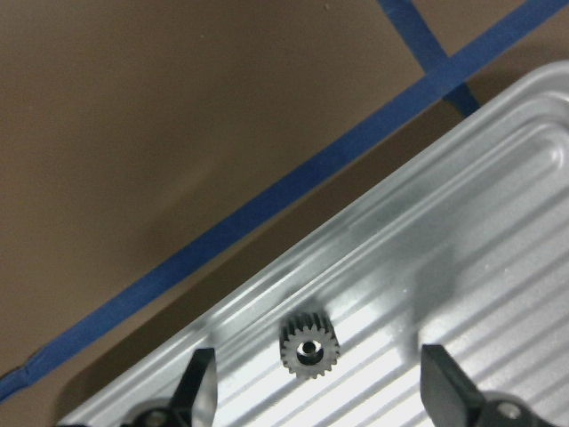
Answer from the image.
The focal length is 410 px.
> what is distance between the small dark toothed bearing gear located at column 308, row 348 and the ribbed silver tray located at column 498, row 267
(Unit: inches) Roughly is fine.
About 3 inches
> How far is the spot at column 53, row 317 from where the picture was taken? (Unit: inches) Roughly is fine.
About 6 inches
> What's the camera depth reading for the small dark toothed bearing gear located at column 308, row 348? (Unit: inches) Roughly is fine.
About 6 inches
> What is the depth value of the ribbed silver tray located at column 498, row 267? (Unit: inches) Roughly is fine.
About 6 inches
